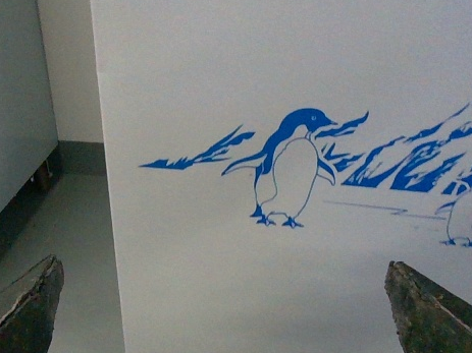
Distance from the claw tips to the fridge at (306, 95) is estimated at 10.8 inches.
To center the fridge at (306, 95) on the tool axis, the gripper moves 3.6 inches to the right and 1.3 inches down.
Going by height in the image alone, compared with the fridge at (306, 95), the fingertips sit lower.
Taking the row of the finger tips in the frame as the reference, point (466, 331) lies below it.
